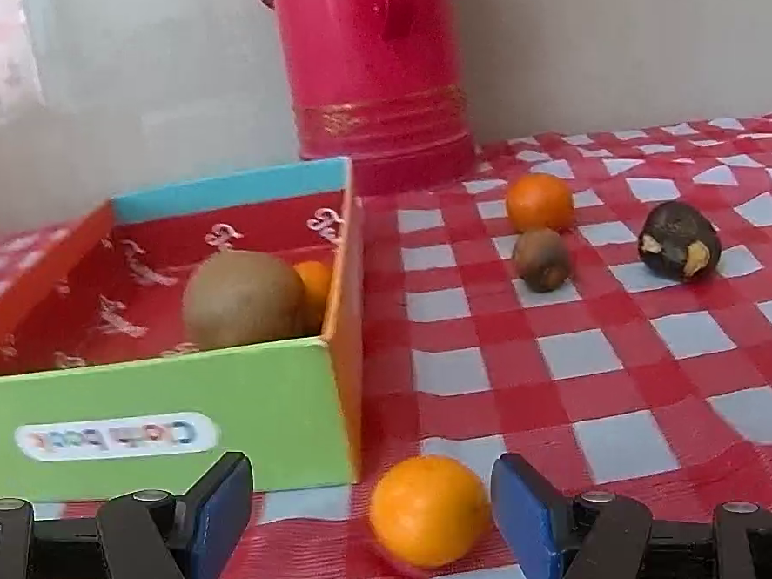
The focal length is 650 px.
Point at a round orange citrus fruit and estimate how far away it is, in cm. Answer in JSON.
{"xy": [426, 510], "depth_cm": 16.4}
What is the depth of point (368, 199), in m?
0.49
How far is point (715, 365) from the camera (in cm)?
23.6
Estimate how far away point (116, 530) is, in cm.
8.7
